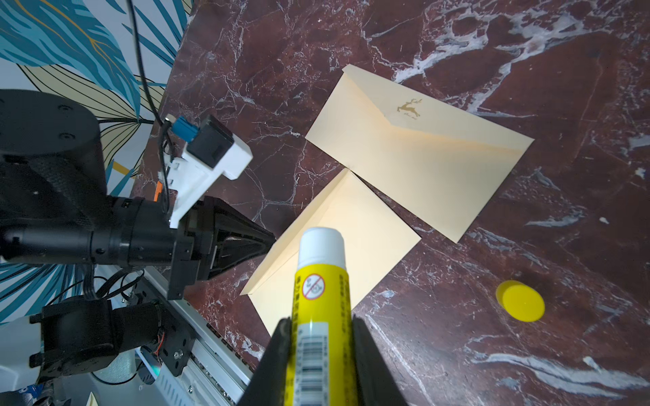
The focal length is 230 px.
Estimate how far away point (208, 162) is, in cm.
19.7
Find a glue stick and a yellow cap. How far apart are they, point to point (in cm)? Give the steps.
Glue stick: at (321, 371), depth: about 6.8 cm
Yellow cap: at (520, 299), depth: about 17.7 cm
Gap across the image: about 15.7 cm
Depth gap = 17.7 - 6.8 = 10.9 cm
Straight-line distance = sqrt(gap across the image^2 + depth gap^2) = sqrt(15.7^2 + 10.9^2) = 19.1 cm
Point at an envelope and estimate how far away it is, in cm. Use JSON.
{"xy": [434, 155], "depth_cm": 24.3}
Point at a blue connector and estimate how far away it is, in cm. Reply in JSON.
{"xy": [183, 129], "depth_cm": 18.7}
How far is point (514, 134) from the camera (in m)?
0.212
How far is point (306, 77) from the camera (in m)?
0.341
